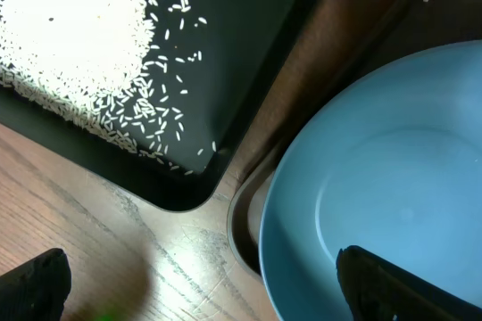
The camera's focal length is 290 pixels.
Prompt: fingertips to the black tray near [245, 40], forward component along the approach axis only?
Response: around 0.129 m

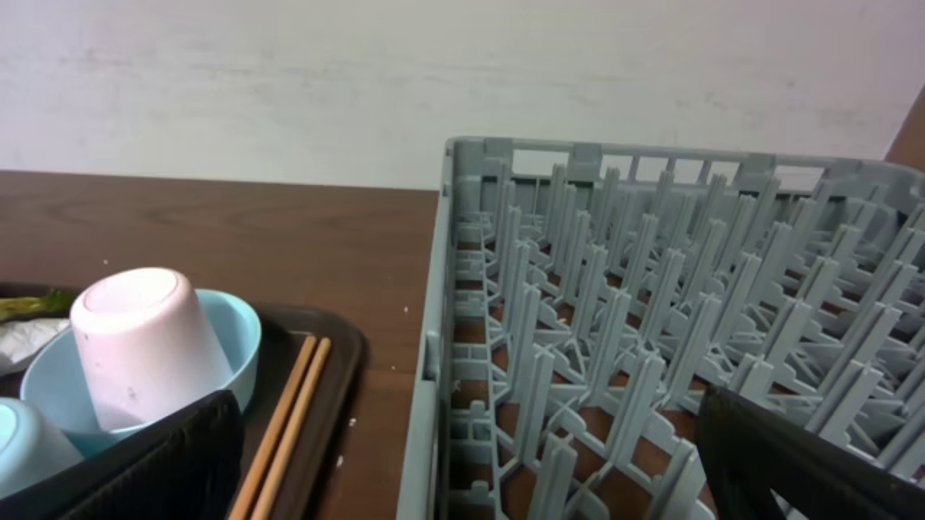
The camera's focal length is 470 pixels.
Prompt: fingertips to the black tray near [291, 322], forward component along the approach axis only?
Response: around 0.240 m

